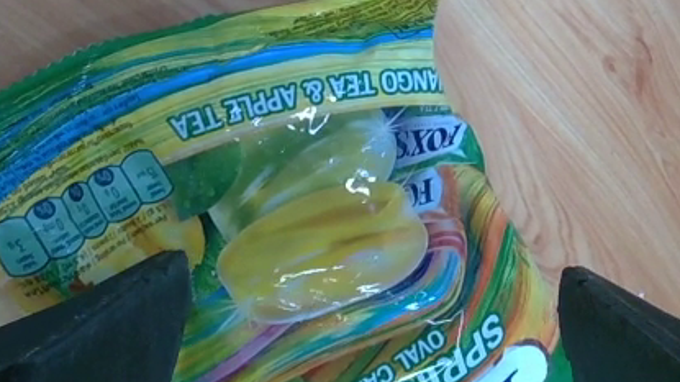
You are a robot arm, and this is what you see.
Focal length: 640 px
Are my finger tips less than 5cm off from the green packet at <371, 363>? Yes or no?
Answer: Yes
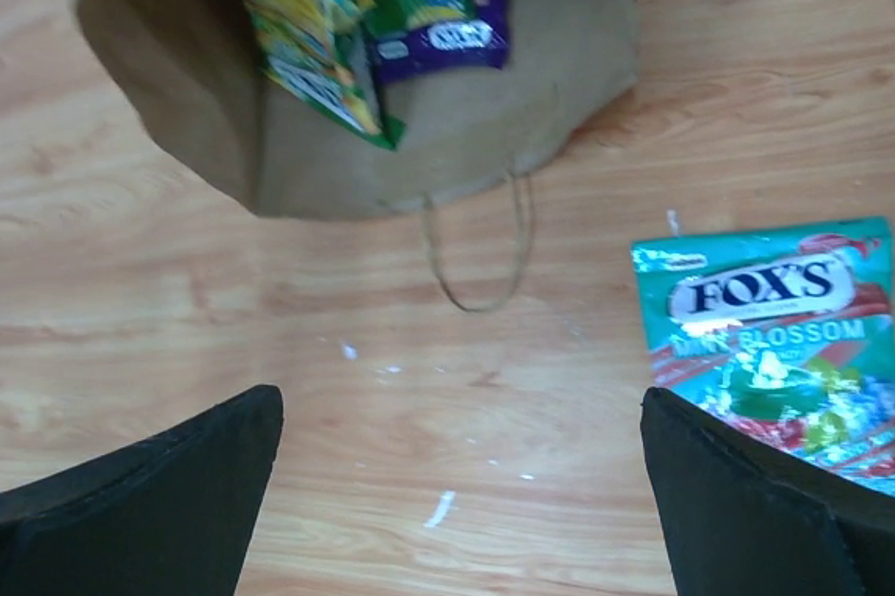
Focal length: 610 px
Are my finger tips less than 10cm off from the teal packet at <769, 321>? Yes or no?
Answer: No
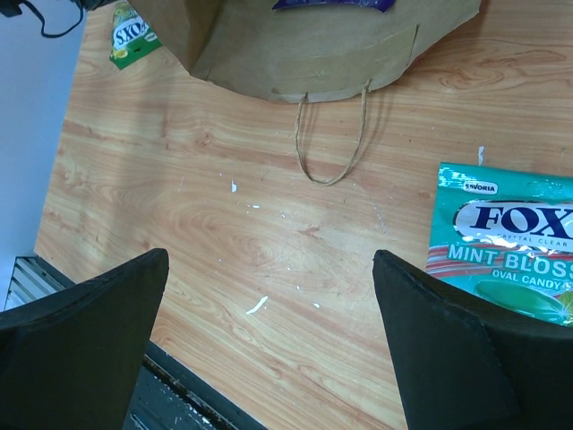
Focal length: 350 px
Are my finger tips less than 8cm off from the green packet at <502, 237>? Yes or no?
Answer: No
